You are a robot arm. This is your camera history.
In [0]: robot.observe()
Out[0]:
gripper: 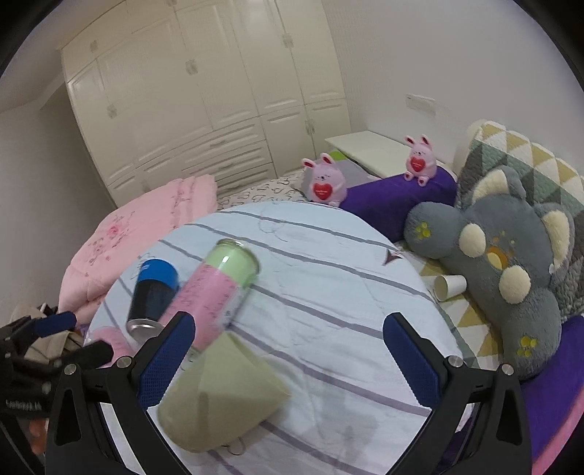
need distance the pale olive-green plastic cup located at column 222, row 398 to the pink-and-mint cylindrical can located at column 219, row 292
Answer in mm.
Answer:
~116 millimeters
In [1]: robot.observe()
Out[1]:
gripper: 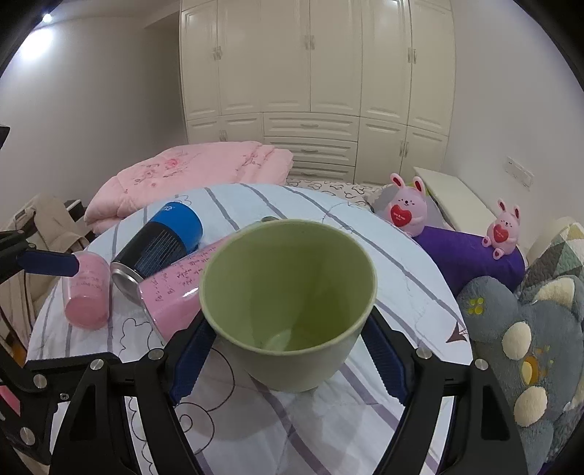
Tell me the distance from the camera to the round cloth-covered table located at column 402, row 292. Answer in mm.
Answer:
~203 millimeters
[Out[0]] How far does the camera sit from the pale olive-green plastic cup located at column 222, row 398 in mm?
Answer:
~125 millimeters
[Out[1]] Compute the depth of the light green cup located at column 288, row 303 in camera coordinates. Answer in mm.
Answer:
~148 millimeters
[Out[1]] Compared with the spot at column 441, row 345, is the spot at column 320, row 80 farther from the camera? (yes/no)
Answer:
Yes
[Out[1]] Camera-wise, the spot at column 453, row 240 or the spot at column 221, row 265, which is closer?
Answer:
The spot at column 221, row 265
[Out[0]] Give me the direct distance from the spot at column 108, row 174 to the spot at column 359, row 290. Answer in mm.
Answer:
~2298 millimeters
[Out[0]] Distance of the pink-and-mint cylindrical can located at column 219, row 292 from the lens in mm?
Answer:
~222 millimeters
